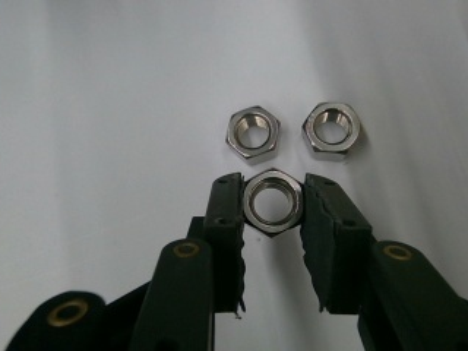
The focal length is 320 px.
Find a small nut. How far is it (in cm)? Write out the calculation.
Position in the image: (253, 117)
Edge pixels: (227, 135), (278, 135)
Apparent span = 278 - 227 = 51 px
Real span ≈ 2.1 cm
Distance from the camera = focal length × real span / apparent span = 320 × 2.1 / 51 = 13.2 cm
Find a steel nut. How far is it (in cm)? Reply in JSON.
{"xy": [272, 179], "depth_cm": 10.6}
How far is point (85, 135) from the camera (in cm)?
15.4
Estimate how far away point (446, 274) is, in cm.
11.8
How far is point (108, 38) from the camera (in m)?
0.16
